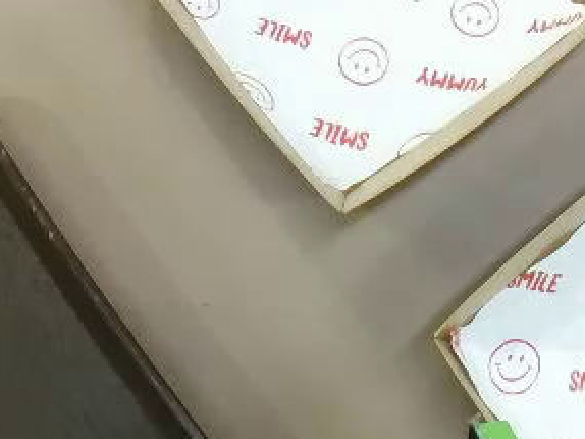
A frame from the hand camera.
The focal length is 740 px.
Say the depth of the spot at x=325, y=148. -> About 25.4 centimeters.
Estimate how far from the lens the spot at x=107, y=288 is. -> About 25.3 centimeters.
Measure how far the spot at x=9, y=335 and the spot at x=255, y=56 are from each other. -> About 13.4 centimeters.
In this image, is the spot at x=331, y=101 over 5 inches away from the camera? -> Yep.
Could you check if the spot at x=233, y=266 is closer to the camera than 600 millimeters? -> Yep.
